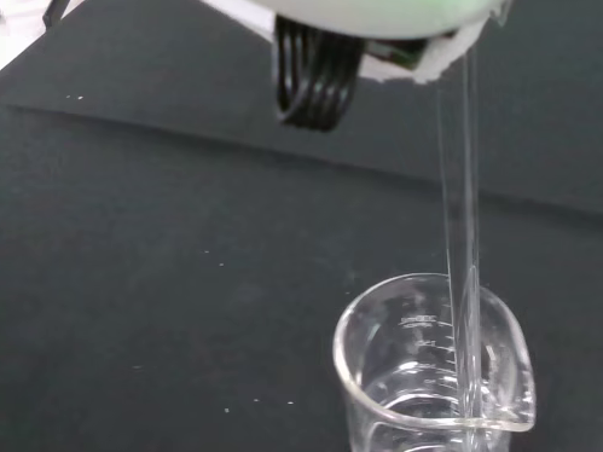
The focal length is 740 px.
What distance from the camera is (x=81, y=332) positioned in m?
0.412

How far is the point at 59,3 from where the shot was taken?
2160 millimetres

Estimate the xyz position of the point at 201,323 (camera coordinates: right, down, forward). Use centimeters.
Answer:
(-5.5, 5.4, 40.7)

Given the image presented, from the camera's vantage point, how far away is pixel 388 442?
0.259 meters

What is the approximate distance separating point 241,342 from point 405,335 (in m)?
0.117

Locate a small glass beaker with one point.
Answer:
[434,399]

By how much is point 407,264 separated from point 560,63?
0.227m

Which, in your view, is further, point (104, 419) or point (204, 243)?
point (204, 243)

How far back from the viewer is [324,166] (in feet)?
1.611

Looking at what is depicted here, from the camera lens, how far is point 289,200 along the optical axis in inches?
18.53

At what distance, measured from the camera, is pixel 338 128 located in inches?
20.39

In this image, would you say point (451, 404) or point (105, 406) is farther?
point (105, 406)

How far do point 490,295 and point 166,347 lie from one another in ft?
0.633

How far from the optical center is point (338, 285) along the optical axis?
41.4 centimetres

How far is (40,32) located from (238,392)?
2.090 metres

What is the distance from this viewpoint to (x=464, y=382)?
0.312 m

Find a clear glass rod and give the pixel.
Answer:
[462, 242]

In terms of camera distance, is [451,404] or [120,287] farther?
[120,287]

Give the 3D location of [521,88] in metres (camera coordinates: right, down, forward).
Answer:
(0.157, -0.098, 0.526)
